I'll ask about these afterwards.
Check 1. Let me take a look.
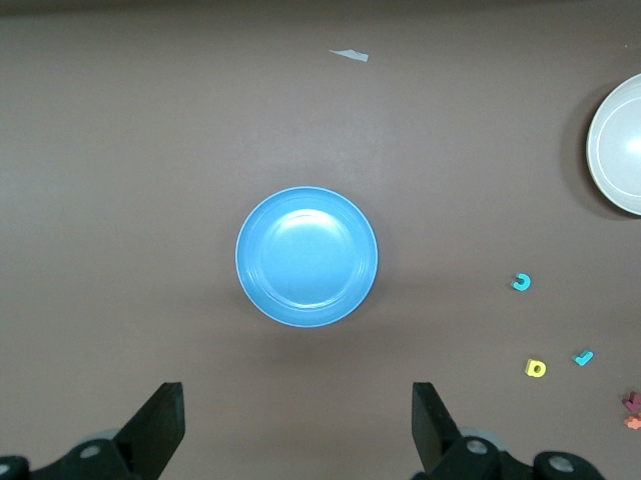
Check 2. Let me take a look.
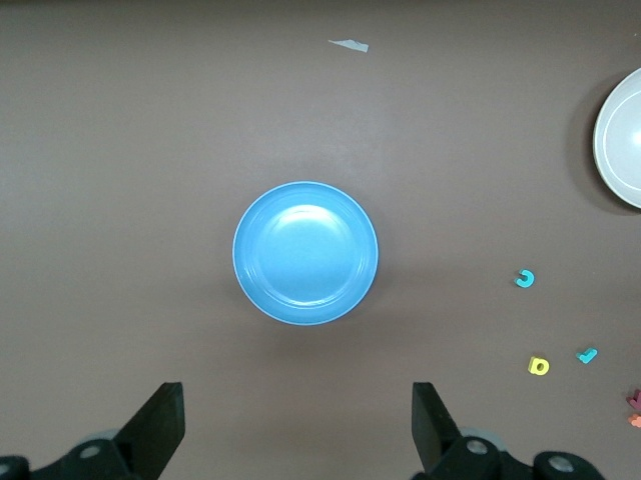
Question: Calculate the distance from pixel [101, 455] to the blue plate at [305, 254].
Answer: 17.7 inches

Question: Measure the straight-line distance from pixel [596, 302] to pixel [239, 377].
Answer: 20.9 inches

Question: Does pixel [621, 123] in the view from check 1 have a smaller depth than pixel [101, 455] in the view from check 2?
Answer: no

